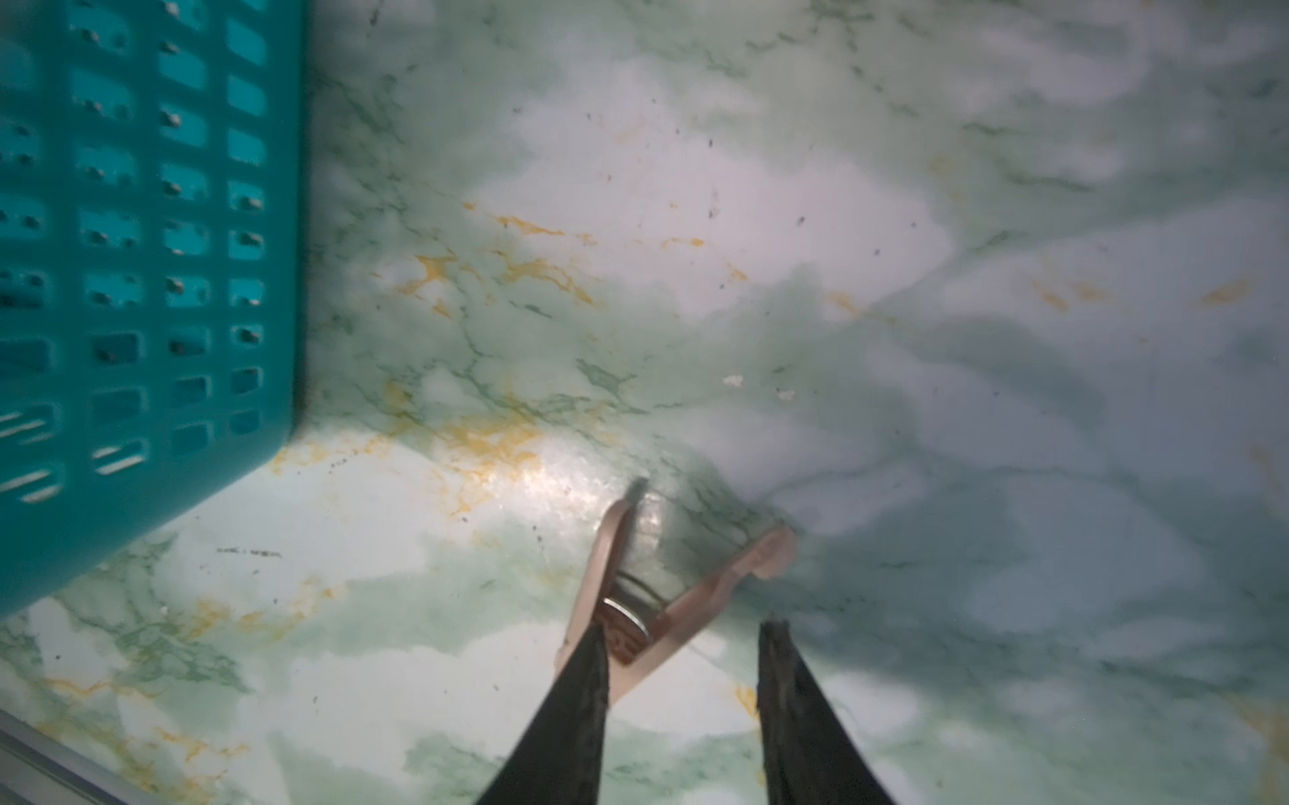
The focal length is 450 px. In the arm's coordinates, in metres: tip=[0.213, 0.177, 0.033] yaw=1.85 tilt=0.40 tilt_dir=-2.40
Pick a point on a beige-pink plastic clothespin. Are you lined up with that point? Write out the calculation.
Beige-pink plastic clothespin: pixel (725, 575)
Where the gripper would land: (688, 593)
Gap right in the image ≈ 0.010 m
Gap up in the image ≈ 0.005 m
Image right, in the arm's axes = (cos(yaw), sin(yaw)) = (cos(1.85), sin(1.85)) = (-0.276, 0.961)
Image up, in the arm's axes = (-sin(yaw), cos(yaw)) = (-0.961, -0.276)
Move = gap right × image right + gap up × image up = 0.010 × (-0.276, 0.961) + 0.005 × (-0.961, -0.276) = (-0.008, 0.008) m
Target = tip + move = (0.213, 0.177) + (-0.008, 0.008) = (0.205, 0.185) m
Distance to move = √((-0.008)² + 0.008²) = 0.011 m
Lined up (within 0.02 m)? 0.011 < 0.02, so yes
